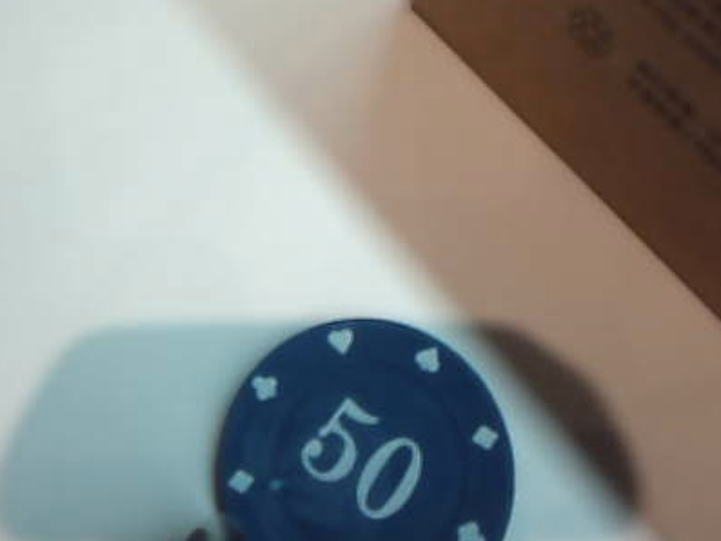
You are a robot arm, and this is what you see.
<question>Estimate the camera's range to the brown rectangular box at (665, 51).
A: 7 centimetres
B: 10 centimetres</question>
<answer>B: 10 centimetres</answer>
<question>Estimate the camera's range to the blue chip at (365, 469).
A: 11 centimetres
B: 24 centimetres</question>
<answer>A: 11 centimetres</answer>
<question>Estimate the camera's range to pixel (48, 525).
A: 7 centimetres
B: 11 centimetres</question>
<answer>B: 11 centimetres</answer>
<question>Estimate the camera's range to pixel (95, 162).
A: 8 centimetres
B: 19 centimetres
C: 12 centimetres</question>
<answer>C: 12 centimetres</answer>
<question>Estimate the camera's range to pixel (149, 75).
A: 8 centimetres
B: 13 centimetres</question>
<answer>B: 13 centimetres</answer>
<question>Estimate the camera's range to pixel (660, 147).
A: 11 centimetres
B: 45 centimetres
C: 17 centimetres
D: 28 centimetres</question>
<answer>A: 11 centimetres</answer>
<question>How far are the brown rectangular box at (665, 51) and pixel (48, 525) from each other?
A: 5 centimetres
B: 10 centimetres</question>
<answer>B: 10 centimetres</answer>
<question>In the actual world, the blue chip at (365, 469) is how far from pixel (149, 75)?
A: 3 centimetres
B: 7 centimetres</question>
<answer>B: 7 centimetres</answer>
